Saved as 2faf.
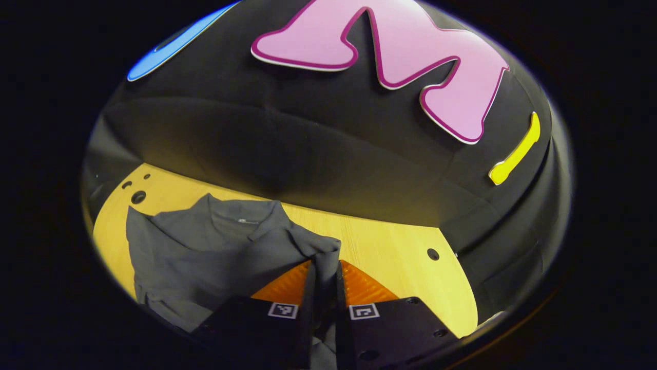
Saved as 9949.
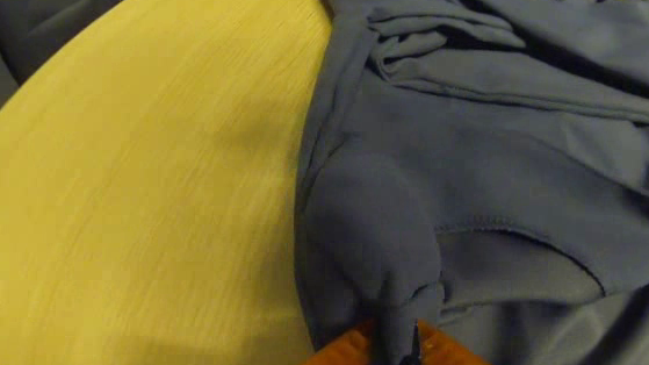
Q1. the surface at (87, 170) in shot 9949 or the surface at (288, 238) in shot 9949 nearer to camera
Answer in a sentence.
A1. Between the surface at (87, 170) in shot 9949 and the surface at (288, 238) in shot 9949, the lens is nearest to the surface at (288, 238) in shot 9949.

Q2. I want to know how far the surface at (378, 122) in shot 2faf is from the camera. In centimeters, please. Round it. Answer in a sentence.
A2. The surface at (378, 122) in shot 2faf has a depth from the camera of 18 centimetres.

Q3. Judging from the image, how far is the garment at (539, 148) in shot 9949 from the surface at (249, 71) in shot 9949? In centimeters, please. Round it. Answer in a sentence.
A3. The surface at (249, 71) in shot 9949 lies at a distance from the garment at (539, 148) in shot 9949 of about 20 centimetres.

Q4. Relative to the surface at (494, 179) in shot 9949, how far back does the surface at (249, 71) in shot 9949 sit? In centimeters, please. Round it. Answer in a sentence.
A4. The range offset of the surface at (249, 71) in shot 9949 beyond the surface at (494, 179) in shot 9949 is 8 centimetres.

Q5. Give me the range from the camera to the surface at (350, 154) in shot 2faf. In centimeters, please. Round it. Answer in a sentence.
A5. The surface at (350, 154) in shot 2faf appears at a camera distance of 23 centimetres.

